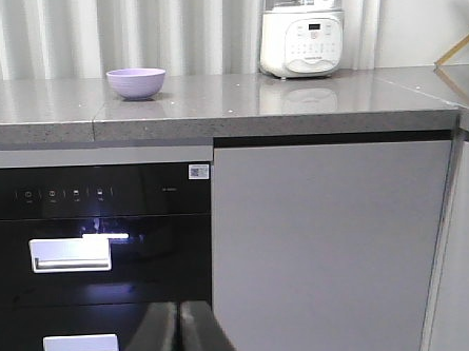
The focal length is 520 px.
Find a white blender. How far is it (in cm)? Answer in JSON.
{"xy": [303, 18], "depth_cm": 130.8}
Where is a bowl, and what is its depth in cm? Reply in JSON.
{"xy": [134, 83], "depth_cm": 112.2}
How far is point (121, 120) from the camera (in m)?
0.969
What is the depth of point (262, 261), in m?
1.092
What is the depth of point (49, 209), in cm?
104.4
